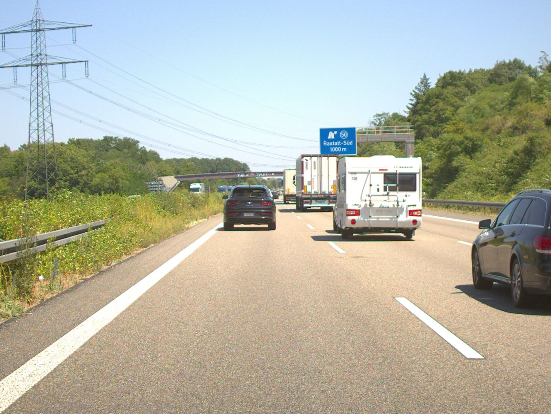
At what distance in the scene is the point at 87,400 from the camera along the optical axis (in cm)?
858

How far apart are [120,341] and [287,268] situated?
10575mm

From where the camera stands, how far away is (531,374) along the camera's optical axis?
9.72 m

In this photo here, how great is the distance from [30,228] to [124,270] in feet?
20.5

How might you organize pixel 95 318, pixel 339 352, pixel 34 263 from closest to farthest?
pixel 339 352, pixel 95 318, pixel 34 263

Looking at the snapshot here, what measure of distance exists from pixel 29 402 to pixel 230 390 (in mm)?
1511

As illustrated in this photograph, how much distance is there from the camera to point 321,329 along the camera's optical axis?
507 inches

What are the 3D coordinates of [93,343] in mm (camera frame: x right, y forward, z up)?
(-1813, 11760, -1346)

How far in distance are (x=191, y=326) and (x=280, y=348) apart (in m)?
2.02

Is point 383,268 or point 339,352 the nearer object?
point 339,352

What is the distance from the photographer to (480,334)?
1238 centimetres

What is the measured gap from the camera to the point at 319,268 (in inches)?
882

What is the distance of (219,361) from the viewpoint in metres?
10.5

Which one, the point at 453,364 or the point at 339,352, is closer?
the point at 453,364

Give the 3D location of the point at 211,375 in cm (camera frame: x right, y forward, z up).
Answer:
(-53, 969, -137)

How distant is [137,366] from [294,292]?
7.33 m

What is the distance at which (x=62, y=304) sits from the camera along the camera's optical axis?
1578 cm

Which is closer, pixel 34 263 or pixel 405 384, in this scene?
pixel 405 384

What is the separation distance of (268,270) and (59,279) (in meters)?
4.21

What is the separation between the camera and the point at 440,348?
11.3 m

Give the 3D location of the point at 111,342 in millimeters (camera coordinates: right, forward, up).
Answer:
(-1635, 11774, -1343)

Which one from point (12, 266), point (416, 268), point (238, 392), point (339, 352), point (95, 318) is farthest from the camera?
point (416, 268)

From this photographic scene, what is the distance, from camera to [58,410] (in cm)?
813
